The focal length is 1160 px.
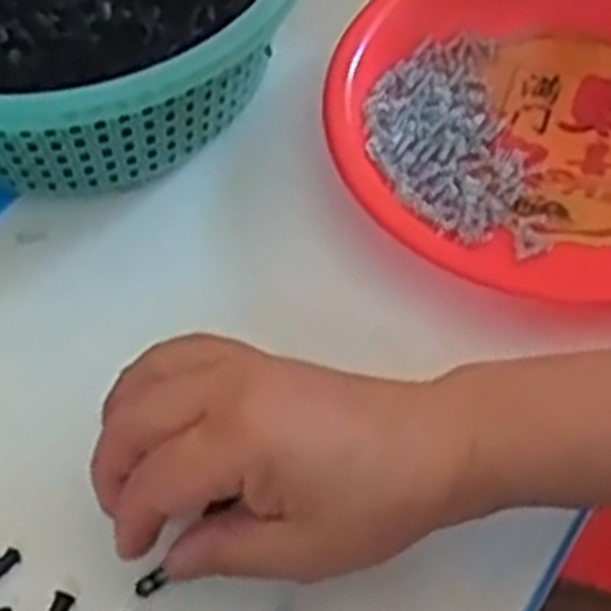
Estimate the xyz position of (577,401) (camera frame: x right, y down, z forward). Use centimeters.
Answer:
(9.0, 3.2, 38.1)

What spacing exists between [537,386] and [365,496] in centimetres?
7.0

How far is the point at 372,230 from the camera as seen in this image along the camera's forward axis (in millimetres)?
506

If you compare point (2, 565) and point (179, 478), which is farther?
point (2, 565)

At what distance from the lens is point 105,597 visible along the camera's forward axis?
43.2 centimetres

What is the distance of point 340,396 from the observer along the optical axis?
1.317 feet

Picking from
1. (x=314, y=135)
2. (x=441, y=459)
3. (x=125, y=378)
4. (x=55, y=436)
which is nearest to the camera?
(x=441, y=459)

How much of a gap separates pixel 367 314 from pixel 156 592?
0.14 metres

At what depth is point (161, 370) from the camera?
42.5cm

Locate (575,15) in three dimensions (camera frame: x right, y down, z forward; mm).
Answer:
(142, -152, 601)

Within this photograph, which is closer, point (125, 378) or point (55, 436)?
point (125, 378)

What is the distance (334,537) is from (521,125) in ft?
0.86

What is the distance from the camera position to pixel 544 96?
0.57 metres

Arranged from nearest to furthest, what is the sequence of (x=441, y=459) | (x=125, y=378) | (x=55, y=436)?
(x=441, y=459) → (x=125, y=378) → (x=55, y=436)

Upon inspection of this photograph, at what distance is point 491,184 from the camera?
53.2 cm

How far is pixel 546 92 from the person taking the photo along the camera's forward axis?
574 mm

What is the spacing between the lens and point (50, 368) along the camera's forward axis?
0.49 m

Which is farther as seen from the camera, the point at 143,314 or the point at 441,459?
the point at 143,314

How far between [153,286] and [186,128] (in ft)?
0.24

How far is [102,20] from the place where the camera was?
0.52 meters

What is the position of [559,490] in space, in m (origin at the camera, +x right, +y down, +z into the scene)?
(0.084, 0.061, 0.383)

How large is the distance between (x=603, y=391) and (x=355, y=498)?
0.295 ft

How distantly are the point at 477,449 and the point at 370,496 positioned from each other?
0.04 m
